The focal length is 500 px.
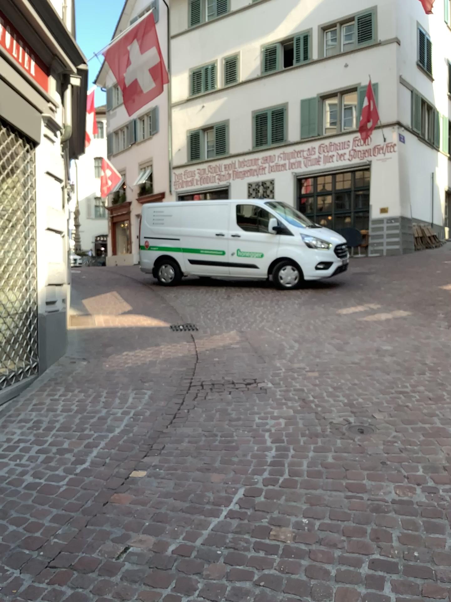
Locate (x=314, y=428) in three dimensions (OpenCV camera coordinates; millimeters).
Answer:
(581, 846, 3318)

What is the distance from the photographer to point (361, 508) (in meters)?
2.37

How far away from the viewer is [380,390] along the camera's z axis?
13.0 feet

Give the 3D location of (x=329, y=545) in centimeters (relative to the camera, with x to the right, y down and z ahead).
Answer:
(43, 103, 212)

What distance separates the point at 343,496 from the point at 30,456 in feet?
6.17

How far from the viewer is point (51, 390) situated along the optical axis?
4.20m

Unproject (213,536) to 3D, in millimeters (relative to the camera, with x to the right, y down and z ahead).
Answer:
(-56, 1053, 2246)

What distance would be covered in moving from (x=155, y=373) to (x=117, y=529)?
7.76 feet

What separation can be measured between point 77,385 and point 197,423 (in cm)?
135

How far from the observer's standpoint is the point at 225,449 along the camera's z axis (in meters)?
3.09

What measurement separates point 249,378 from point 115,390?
116 cm

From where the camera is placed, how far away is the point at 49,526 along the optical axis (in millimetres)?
2418

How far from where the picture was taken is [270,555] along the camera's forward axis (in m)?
2.09

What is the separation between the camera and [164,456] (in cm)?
305

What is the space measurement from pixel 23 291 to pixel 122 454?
2113 millimetres

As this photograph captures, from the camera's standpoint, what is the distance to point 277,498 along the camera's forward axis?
251cm

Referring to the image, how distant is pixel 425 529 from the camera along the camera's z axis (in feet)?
7.17
